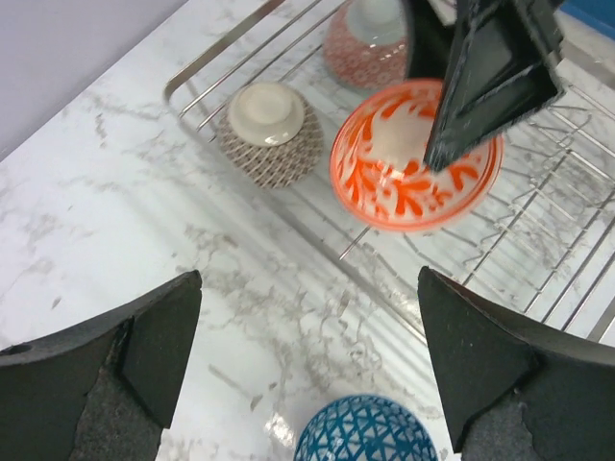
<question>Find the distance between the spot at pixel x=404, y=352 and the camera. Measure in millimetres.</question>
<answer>378mm</answer>
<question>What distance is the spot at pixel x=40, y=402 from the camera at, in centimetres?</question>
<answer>6.2cm</answer>
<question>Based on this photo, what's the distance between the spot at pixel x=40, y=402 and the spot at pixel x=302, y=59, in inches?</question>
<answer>19.0in</answer>
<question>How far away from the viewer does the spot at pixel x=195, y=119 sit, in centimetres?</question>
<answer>44.8cm</answer>
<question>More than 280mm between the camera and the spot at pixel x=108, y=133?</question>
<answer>yes</answer>
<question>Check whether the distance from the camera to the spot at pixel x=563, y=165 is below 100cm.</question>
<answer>yes</answer>
